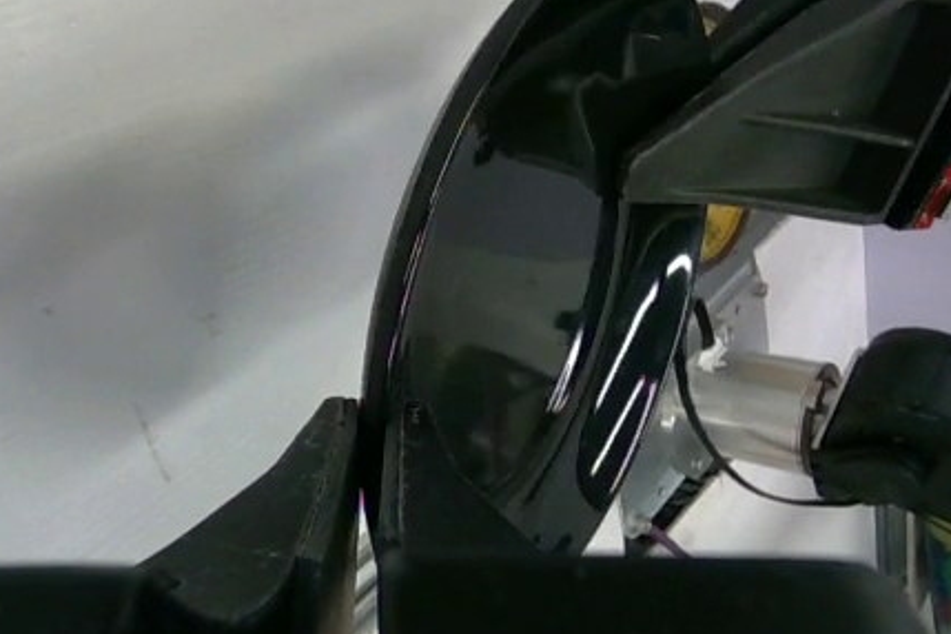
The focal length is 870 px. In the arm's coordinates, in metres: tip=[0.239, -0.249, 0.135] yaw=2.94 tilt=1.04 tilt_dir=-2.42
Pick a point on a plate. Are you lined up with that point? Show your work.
Plate: at (524, 313)
Where the gripper would land if lowered vertically: (37, 338)
Gap right in the image ~ 0.062 m
Gap up in the image ~ 0.011 m
Image right, in the arm's axes = (cos(yaw), sin(yaw)) = (cos(2.94), sin(2.94)) = (-0.980, 0.200)
Image up, in the arm's axes = (-sin(yaw), cos(yaw)) = (-0.200, -0.980)
Move = gap right * image right + gap up * image up = 0.062 * (-0.980, 0.200) + 0.011 * (-0.200, -0.980) = (-0.063, 0.002) m
Target = tip + move = (0.239, -0.249) + (-0.063, 0.002) = (0.176, -0.247) m
Distance to move = sqrt((-0.063)**2 + 0.002**2) = 0.063 m
Lined up (within 0.02 m)? 0.063 >= 0.02, so no
